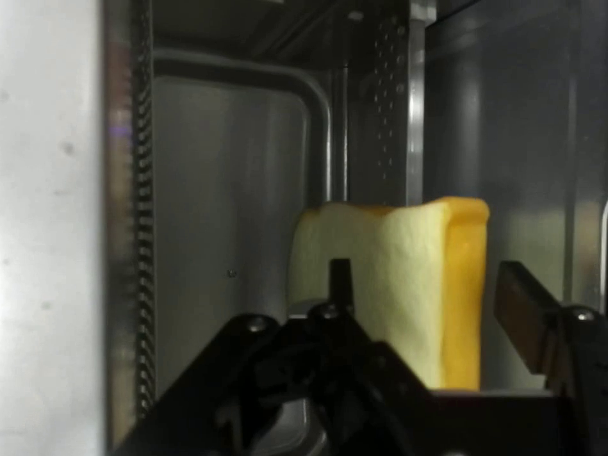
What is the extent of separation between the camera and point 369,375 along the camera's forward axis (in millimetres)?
91

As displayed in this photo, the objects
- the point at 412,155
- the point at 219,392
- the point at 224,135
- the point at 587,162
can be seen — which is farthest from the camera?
the point at 224,135

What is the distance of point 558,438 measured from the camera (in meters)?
0.08

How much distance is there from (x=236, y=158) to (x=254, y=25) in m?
0.10

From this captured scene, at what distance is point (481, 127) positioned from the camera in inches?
8.62

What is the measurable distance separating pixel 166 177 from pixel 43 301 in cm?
22.6

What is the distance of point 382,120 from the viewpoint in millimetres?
248

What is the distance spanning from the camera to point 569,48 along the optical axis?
16.6 cm

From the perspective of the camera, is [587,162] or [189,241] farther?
[189,241]

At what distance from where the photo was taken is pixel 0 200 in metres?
0.10

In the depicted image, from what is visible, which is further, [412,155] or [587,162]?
[412,155]

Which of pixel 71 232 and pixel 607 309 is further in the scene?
pixel 607 309

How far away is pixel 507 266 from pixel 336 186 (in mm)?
171

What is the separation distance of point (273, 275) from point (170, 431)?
0.837ft

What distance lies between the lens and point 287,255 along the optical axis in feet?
1.12

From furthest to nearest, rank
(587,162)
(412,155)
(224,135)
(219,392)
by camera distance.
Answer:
(224,135) → (412,155) → (587,162) → (219,392)

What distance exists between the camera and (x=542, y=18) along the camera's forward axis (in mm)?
179

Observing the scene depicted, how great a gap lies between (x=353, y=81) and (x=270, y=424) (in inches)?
8.80

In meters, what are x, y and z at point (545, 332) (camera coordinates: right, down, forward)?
(0.069, 0.030, 0.129)

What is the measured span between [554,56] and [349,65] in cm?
14.2

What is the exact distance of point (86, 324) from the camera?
0.327ft

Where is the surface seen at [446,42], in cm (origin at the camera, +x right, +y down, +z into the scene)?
(7.2, -9.4, 23.4)

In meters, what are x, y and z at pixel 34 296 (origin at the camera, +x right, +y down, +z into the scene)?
(-0.053, 0.013, 0.098)
